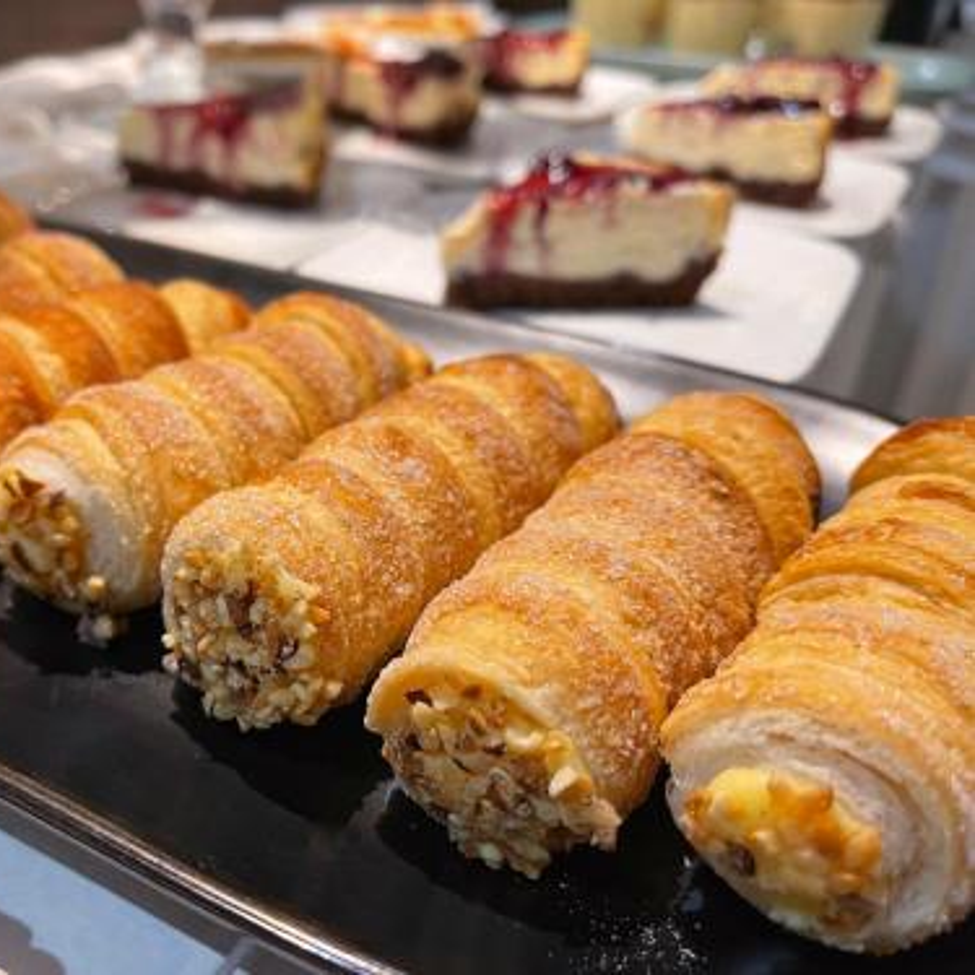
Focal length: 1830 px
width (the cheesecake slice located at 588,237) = 4.9 cm
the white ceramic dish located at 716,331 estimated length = 17.6 cm
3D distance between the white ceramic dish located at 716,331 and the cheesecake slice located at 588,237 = 5.2 cm
